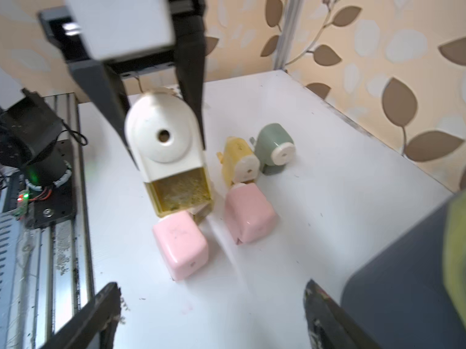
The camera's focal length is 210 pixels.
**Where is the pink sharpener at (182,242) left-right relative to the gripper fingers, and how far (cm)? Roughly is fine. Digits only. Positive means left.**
4

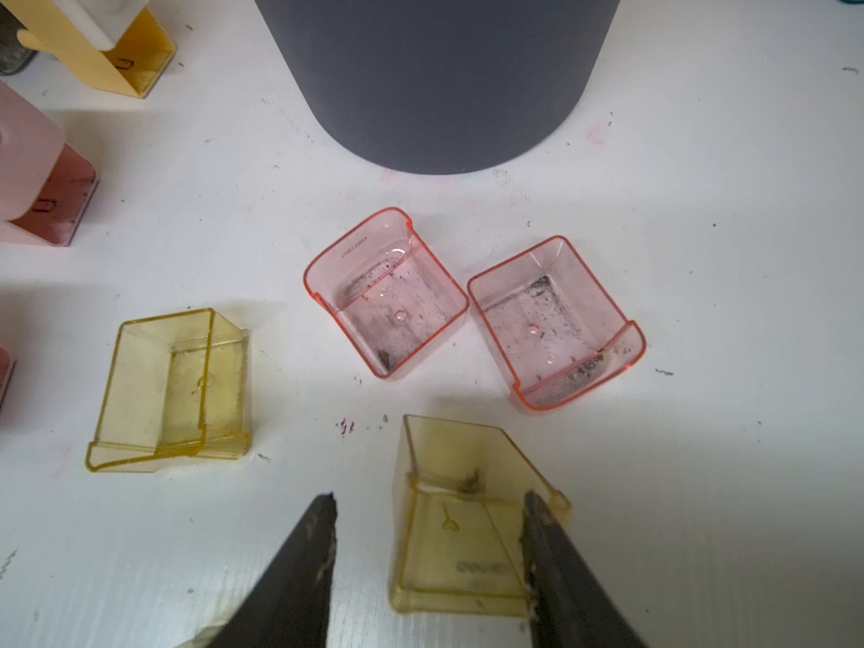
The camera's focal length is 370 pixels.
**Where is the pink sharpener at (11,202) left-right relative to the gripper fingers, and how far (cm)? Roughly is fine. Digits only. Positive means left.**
21

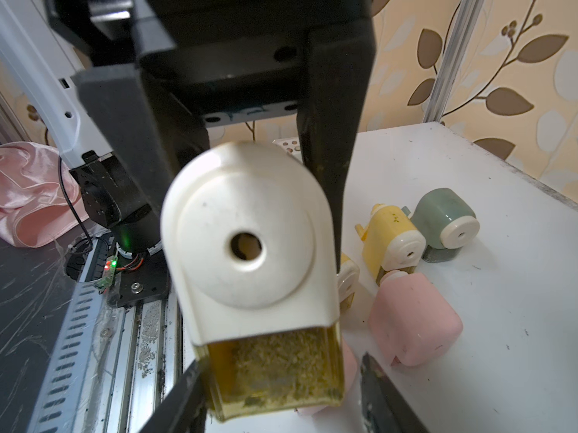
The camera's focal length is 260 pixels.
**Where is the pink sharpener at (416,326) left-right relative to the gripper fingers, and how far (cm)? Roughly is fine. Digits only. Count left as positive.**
-11

